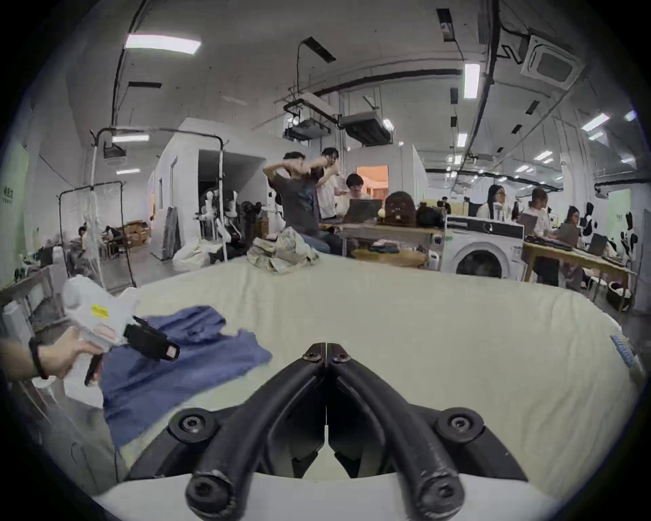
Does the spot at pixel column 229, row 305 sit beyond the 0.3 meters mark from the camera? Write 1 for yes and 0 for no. 1
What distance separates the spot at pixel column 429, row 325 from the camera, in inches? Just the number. 15.7
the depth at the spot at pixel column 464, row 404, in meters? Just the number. 0.187
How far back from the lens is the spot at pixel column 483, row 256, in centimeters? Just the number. 101.7
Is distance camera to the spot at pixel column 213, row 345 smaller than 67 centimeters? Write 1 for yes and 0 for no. 1
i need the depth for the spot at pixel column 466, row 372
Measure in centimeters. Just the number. 24.7
